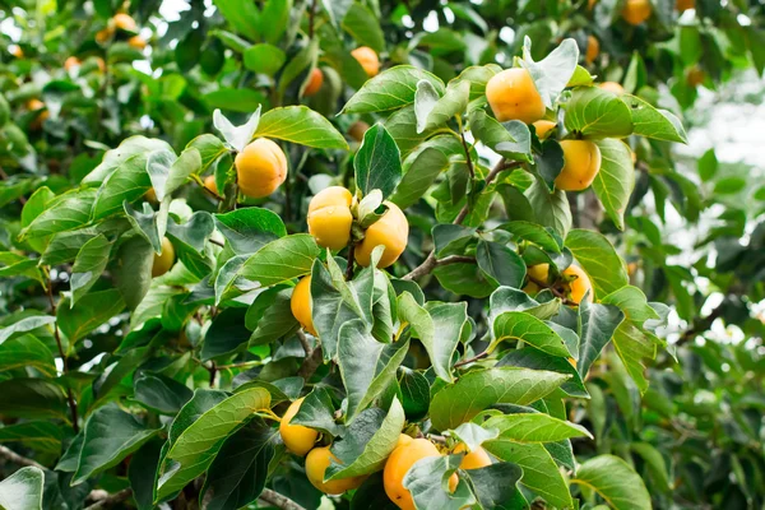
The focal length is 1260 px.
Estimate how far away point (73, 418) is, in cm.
149.8
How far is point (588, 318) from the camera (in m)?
1.243
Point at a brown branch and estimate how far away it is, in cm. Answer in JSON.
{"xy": [63, 360], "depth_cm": 152.3}
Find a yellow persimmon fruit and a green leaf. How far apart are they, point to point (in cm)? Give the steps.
Yellow persimmon fruit: at (385, 237), depth: about 117.4 cm
Green leaf: at (490, 393), depth: about 111.6 cm
Gap in the image plane: about 16.7 cm
Depth gap = 117.4 - 111.6 = 5.8 cm
Total distance = sqrt(gap in the image plane^2 + depth gap^2) = sqrt(16.7^2 + 5.8^2) = 17.7 cm
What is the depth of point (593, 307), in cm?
124.9
